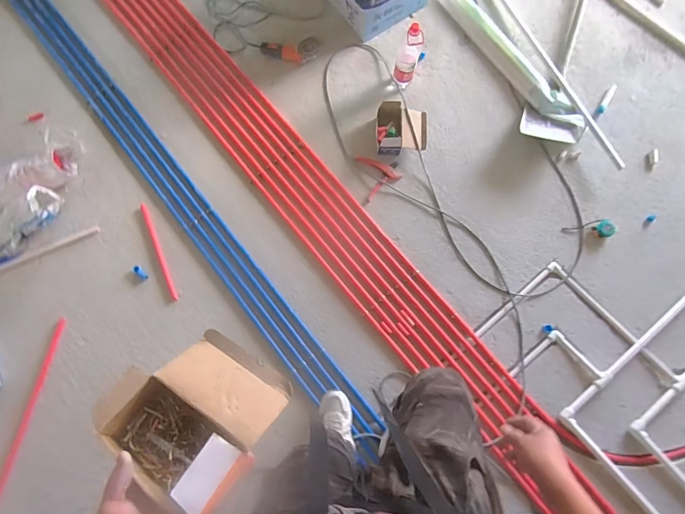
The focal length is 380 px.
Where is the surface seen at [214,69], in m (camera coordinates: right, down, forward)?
(-0.593, -0.870, 1.774)

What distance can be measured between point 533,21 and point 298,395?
1958mm

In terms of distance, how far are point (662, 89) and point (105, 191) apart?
248.2cm

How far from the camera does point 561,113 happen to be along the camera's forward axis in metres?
1.599

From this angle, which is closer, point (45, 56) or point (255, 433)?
point (255, 433)

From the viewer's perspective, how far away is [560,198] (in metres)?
1.563

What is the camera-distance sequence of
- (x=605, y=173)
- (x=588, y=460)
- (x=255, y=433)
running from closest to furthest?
(x=255, y=433) → (x=588, y=460) → (x=605, y=173)

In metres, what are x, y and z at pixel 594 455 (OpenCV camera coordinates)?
(0.876, 0.688, 1.329)

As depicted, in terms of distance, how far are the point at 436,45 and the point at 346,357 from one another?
57.70 inches

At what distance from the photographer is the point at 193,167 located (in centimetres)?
164.9

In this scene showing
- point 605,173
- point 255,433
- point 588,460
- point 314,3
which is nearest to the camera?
point 255,433

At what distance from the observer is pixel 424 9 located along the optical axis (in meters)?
1.774

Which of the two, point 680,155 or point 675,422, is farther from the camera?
point 680,155

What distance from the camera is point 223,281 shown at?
5.034ft

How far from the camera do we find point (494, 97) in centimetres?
167.2

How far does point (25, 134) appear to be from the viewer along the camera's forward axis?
1666 mm

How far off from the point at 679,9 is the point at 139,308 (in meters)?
2.773

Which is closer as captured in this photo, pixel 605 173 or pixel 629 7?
pixel 605 173

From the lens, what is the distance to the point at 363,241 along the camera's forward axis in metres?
1.543

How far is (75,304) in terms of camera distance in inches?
61.45

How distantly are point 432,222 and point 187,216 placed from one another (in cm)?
100.9

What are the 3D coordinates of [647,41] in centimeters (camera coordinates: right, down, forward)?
(138.9, -98.2, 174.2)

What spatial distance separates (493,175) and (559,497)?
4.371ft
